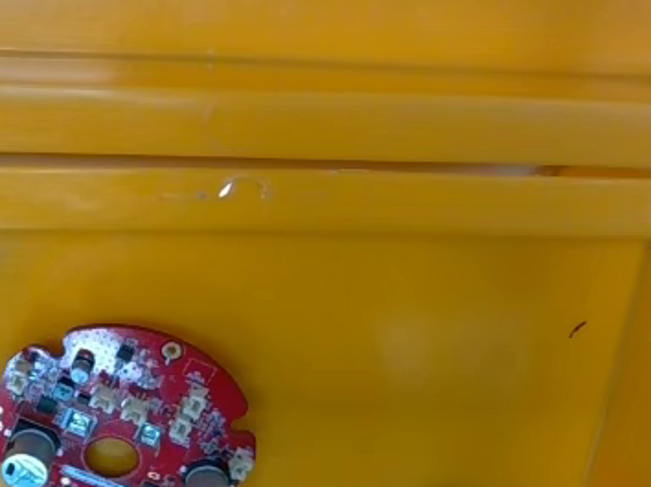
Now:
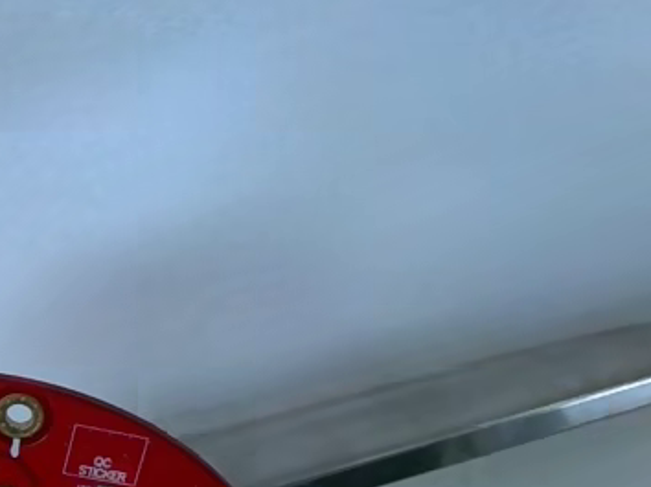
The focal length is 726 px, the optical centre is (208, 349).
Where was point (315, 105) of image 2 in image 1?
out of view
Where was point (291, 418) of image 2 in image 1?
out of view
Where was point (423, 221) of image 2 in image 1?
out of view
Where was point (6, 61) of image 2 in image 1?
out of view
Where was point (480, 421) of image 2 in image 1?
out of view
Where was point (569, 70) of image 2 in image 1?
out of view
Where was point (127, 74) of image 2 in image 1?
out of view
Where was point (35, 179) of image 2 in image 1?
out of view
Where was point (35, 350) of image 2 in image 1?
out of view
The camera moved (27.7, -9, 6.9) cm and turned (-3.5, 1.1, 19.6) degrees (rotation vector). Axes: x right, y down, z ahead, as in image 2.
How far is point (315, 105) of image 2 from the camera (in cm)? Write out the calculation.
In image 1: out of view, so can't triangulate
Depth ≈ 19.5 cm
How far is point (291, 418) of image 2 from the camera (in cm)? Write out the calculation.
In image 1: out of view, so can't triangulate
Depth ≈ 23.2 cm
